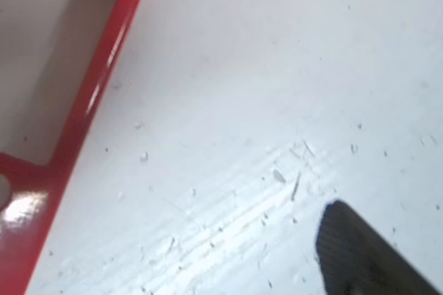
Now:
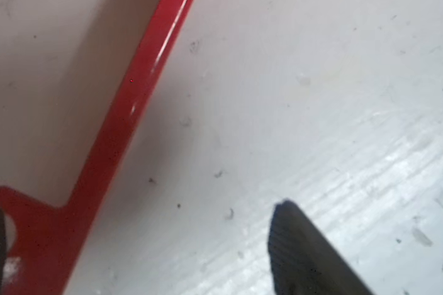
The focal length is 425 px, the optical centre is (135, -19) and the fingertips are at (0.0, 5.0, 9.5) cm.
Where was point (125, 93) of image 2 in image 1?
[91, 76]
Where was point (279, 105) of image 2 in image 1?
[187, 76]
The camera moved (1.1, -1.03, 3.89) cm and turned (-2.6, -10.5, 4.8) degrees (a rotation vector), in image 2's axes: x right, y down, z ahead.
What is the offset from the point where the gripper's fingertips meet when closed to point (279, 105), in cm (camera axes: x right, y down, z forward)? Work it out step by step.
In image 1: (187, 76)
Lens distortion: small
Corrected for the turn = (187, 76) rotated by (2.6, 10.5, -4.8) degrees = (275, 51)
Parallax in y = 51 - 105 = -54 px
Pixels from centre = 51 - (-19) = 70 px
Depth = (focal length × move down - pixels from centre × move ahead) / parallax = (425 × (-1.03) - 70 × 3.89) / (-54) = (-437.75 - 272.3) / (-54) = -710.05 / (-54) = 13.1 cm
Right of the camera ≈ 4.4 cm
Down from the camera ≈ 3.6 cm
Offset = (right, down, depth) - fingertips = (4.4, 3.6, 13.1) - (0.0, 5.0, 9.5) = (4.4, -1.4, 3.6) cm
Between the fingers? no
